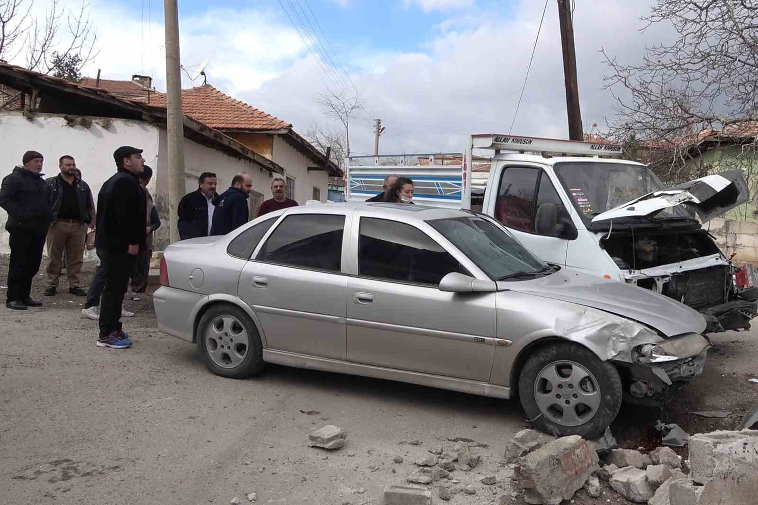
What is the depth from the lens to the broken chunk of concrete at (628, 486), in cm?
347.1
